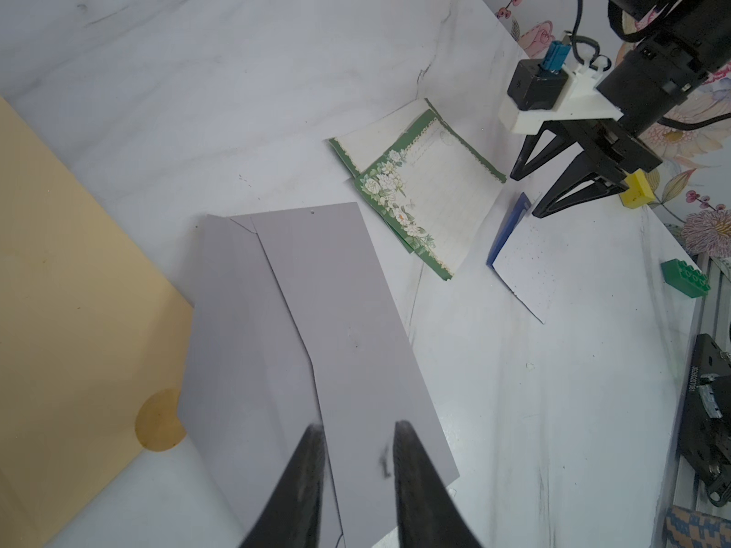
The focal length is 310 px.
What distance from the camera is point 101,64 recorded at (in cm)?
22.4

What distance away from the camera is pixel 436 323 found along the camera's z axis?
268 millimetres

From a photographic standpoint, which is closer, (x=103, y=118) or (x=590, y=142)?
(x=103, y=118)

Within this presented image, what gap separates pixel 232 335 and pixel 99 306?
0.073 metres

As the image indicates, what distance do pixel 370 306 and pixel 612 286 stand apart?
1.144ft

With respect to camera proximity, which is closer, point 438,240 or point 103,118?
point 103,118

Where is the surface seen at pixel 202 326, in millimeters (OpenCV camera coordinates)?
(-103, 31, 193)

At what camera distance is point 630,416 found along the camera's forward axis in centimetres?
33.0

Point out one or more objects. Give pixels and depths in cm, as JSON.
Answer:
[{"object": "manila folder", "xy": [21, 284], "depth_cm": 16.3}]

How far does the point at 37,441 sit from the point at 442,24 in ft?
1.951

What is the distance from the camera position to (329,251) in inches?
9.79

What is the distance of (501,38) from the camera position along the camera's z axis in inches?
20.60

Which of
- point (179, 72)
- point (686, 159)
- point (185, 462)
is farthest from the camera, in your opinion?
point (686, 159)

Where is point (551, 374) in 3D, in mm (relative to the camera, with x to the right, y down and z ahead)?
(180, 91, 304)

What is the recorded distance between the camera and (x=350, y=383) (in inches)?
8.65

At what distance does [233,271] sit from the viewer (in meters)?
0.212

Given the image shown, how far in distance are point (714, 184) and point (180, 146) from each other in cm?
77.7

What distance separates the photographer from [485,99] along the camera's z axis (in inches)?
17.02
